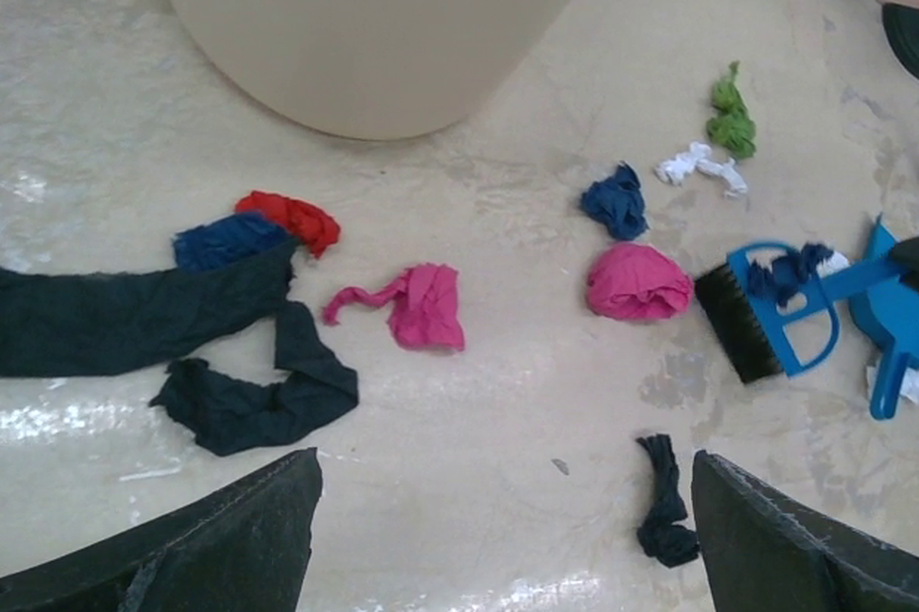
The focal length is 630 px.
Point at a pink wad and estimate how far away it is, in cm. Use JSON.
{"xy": [640, 287], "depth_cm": 41.1}
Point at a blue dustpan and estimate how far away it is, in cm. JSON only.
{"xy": [903, 322], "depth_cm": 56.5}
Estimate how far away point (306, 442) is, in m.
0.343
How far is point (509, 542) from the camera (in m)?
0.383
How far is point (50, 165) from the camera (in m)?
0.310
